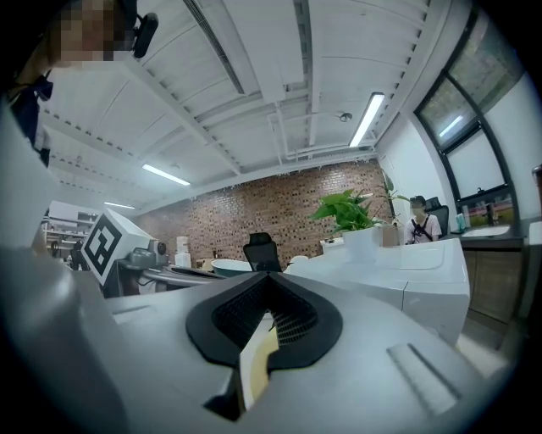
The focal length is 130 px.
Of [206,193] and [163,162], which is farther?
[206,193]

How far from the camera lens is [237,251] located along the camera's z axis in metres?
2.88

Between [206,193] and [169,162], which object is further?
[206,193]

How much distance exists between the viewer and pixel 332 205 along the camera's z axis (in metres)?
0.33

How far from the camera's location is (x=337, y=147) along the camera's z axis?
7.653 ft

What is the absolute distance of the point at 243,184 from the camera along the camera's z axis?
3170 mm

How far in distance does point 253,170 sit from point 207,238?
7.070 feet

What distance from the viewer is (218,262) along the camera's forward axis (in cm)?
248.6

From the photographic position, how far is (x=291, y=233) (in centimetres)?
267.9

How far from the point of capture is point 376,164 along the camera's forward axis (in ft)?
8.14

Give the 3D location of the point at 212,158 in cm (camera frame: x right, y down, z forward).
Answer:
(-133.5, -122.5, 266.2)

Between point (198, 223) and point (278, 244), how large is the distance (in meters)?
2.28

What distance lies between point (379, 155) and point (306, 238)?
2658 mm

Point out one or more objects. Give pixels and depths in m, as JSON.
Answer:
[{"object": "black office chair", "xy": [263, 249], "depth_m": 1.741}]

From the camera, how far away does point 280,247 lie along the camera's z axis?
2.67 metres

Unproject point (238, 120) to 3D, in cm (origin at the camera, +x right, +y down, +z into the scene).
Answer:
(-52.6, -150.7, 181.1)

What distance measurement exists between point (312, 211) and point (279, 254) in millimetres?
1155

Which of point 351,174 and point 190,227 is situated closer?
point 351,174
